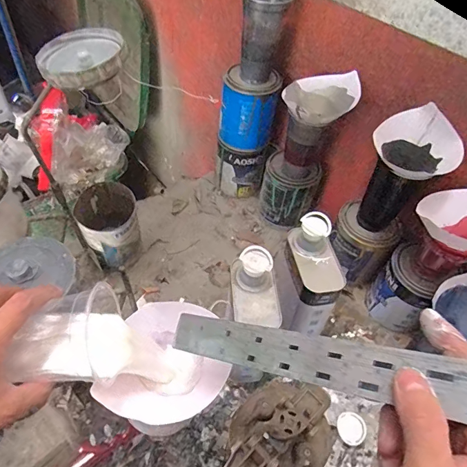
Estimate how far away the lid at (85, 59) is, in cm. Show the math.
Opposite edges: (39, 71), (124, 43)
Actual size ≈ 10.9 cm
Size in the image = √((124 − 39)² + (71 − 43)²) = 89 px
Focal length ≈ 390 px
Distance = focal length × actual size ÷ size in the image = 390 × 10.9 ÷ 89 = 47.8 cm
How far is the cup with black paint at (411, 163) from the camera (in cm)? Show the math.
Opposite edges: (357, 222), (459, 136)
Actual size ≈ 20.8 cm
Size in the image = √((459 − 357)² + (222 − 136)²) = 133 px
Distance = focal length × actual size ÷ size in the image = 390 × 20.8 ÷ 133 = 61.0 cm
